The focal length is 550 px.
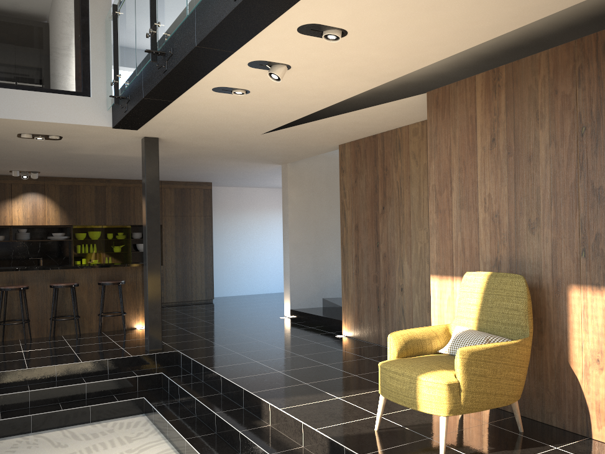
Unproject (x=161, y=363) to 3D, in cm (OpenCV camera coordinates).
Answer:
(-174, 169, 679)

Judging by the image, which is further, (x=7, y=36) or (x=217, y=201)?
(x=7, y=36)

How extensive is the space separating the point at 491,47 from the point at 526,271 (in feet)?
6.66

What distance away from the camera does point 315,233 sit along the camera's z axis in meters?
9.79

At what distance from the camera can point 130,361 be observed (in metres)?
6.61

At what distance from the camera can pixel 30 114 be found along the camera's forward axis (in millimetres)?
5913

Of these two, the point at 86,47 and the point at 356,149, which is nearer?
the point at 86,47

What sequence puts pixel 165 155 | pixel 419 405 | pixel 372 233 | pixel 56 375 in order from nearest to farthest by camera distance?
pixel 419 405
pixel 56 375
pixel 372 233
pixel 165 155

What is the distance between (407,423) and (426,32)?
8.99 feet

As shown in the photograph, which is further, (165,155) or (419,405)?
(165,155)

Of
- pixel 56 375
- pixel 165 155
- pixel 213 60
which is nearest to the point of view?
pixel 213 60

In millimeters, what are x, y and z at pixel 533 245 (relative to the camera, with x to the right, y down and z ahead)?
(1700, 135, 4058)

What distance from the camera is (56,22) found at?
991 inches

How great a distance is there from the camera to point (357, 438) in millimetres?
3760

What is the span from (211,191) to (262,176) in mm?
1522

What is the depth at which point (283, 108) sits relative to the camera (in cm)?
559

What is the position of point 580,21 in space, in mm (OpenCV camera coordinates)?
(2146, -1586, 4279)

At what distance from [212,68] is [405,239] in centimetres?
332

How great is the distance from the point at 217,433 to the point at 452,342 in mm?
2285

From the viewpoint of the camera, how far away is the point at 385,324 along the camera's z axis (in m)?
6.91

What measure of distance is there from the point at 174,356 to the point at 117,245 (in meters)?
5.62

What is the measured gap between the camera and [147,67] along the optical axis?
192 inches

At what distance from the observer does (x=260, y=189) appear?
14037 millimetres
